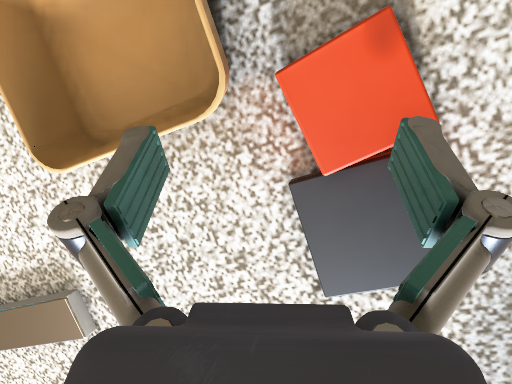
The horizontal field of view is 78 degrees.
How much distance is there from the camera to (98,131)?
217 mm

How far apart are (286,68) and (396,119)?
0.06 metres

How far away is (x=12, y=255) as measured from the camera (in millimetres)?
278

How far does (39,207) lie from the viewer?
0.837 ft

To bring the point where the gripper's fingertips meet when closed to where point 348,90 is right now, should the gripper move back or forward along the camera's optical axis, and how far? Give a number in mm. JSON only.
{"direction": "forward", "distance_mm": 20}

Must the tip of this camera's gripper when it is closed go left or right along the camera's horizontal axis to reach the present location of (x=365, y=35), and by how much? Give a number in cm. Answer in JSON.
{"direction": "right", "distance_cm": 4.2}

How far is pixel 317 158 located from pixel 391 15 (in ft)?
0.24

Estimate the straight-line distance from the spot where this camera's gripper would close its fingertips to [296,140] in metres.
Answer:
0.06

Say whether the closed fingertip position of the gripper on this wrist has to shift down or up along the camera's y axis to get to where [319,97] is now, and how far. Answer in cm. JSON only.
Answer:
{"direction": "up", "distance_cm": 2.7}

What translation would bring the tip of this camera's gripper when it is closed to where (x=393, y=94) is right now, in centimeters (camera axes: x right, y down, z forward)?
(5.7, -2.6, 1.6)

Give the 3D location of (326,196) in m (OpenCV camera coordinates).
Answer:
(0.041, 0.003, 0.186)

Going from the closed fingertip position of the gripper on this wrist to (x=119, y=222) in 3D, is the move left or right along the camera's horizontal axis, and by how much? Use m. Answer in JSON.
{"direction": "left", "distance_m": 0.053}

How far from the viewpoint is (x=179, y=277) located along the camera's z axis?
238 millimetres

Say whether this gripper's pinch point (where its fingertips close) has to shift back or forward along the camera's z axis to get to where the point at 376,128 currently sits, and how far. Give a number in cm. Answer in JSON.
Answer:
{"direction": "forward", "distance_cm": 2.2}

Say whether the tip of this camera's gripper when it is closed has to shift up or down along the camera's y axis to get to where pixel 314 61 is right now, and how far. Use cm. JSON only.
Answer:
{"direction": "up", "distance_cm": 4.4}

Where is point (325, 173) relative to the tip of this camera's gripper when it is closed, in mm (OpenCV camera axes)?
(29, 10, 34)

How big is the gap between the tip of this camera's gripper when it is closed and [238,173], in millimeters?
73

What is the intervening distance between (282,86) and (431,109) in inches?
2.81

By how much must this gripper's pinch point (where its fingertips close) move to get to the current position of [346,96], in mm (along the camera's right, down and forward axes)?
(36, -27, 21)

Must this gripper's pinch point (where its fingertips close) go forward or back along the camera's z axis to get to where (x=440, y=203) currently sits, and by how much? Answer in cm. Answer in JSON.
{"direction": "back", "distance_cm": 4.2}
